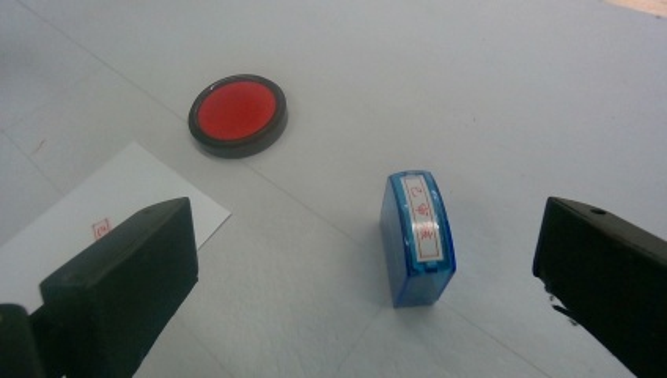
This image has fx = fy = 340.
Input: Could you tell me how far apart the blue stamp at (x=419, y=237) and the spot at (x=206, y=163) really are? A rough figure will do.
Output: My estimate is 16 cm.
Input: Camera-to-blue stamp at (x=419, y=237) range? A rough figure will do.
Output: Roughly 13 cm from the viewpoint.
Input: The spot at (x=206, y=163) vs the spot at (x=458, y=287), which is nearer the lens?
Output: Going with the spot at (x=458, y=287).
Input: Less than 50 cm from the camera: is that where the spot at (x=307, y=59) is? Reply YES or NO.
Output: YES
Input: Taking depth into account, what's the distance between the spot at (x=22, y=191) and the spot at (x=291, y=158)? A rough figure will do.
Output: That's roughly 19 cm.
Input: Please tell me the depth of the spot at (x=493, y=100) as seen from the camera. A rough figure will do.
Output: Looks like 24 cm.
Input: Camera-to-spot at (x=291, y=158) range? A rough figure will do.
Output: Approximately 23 cm.
Input: Depth reading at the spot at (x=619, y=131)? A rough figure will do.
Output: 22 cm.
